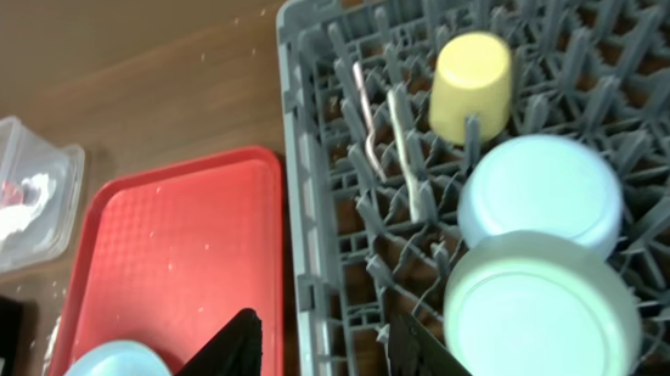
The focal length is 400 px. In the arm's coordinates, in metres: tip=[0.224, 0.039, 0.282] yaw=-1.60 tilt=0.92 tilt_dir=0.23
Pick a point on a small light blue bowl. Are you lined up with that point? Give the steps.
Small light blue bowl: at (120, 364)
Going straight down, the gripper lands at: (427, 361)
Error right in the image ≈ -0.334 m
Error up in the image ≈ -0.005 m
Image right, in the arm's axes = (cos(yaw), sin(yaw)) = (cos(-1.60), sin(-1.60)) = (-0.029, -1.000)
Image up, in the arm's axes = (-sin(yaw), cos(yaw)) = (1.000, -0.029)
Move = error right * image right + error up * image up = -0.334 * (-0.029, -1.000) + (-0.005) * (1.000, -0.029) = (0.005, 0.334) m
New position = tip + move = (0.224, 0.039) + (0.005, 0.334) = (0.229, 0.373) m
Length of the move = sqrt(0.005^2 + 0.334^2) = 0.334 m
Lined up (within 0.02 m)? 0.334 >= 0.02, so no
